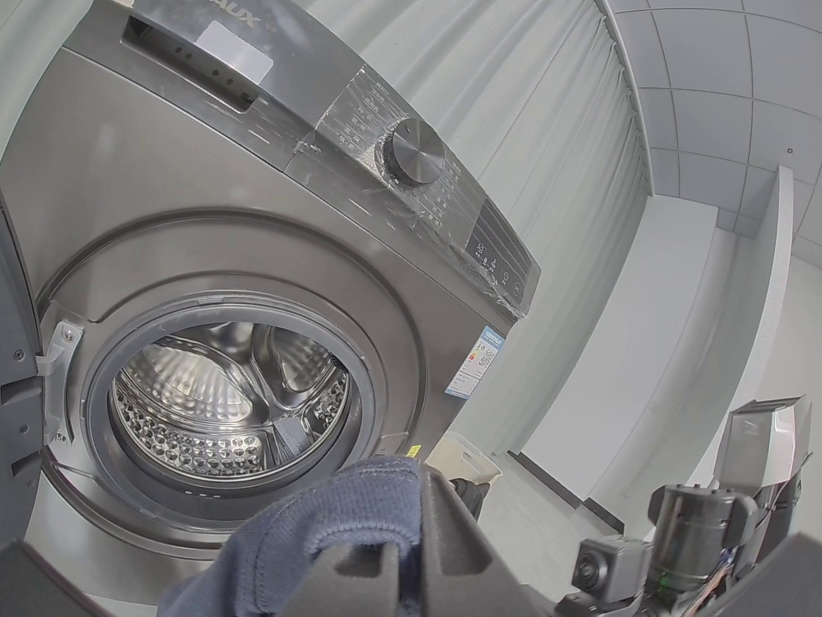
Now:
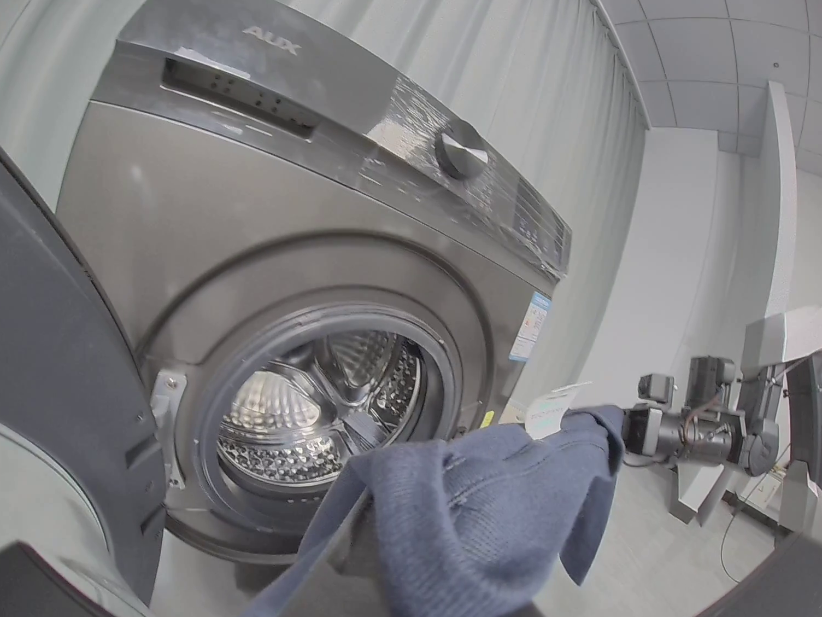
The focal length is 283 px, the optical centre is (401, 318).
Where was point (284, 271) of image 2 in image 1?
[194, 243]
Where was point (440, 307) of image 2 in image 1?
[368, 320]
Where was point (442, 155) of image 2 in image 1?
[390, 154]
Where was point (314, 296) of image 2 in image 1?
[222, 277]
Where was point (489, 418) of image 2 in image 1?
[414, 452]
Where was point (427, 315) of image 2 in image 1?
[350, 326]
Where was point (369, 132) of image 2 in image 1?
[310, 115]
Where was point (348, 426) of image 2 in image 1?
[276, 430]
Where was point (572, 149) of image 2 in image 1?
[569, 199]
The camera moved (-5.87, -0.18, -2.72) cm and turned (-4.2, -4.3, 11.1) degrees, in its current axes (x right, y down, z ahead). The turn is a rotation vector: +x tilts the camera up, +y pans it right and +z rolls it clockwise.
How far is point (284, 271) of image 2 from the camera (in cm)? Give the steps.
In image 1: (194, 243)
Lens distortion: too large to triangulate
Depth: about 22.0 cm
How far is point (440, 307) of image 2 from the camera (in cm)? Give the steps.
In image 1: (368, 320)
Lens distortion: small
Corrected for the turn = (368, 320) rotated by (4.2, 4.3, -11.1) degrees = (388, 304)
Parallax in x = 388 - 440 = -52 px
Pixels from centre = 388 - 401 = -13 px
Depth = (focal length * move right - pixels from centre * move ahead) / parallax = (283 * (-5.87) - (-13) * (-2.72)) / (-52) = (-1661.21 - 35.36) / (-52) = -1696.57 / (-52) = 32.6 cm
